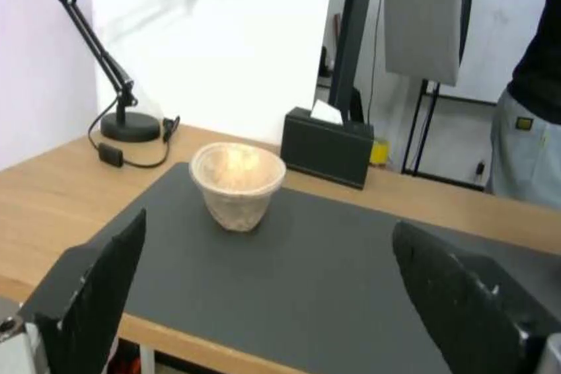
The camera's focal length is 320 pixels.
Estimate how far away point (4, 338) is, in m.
0.073
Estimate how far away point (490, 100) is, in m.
2.435
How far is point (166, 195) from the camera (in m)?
0.572
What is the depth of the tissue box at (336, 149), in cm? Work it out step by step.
Physical size: about 19.4 cm
Edge pixels: (283, 136), (369, 158)
Apparent size = sqrt((369 - 283)^2 + (158 - 136)^2) = 89 px
Distance = focal length * physical size / apparent size = 320 * 19.4 / 89 = 69.8 cm
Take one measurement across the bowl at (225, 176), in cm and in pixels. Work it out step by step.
Physical size: about 14.0 cm
Edge pixels: (192, 157), (269, 202)
Apparent size = sqrt((269 - 192)^2 + (202 - 157)^2) = 89 px
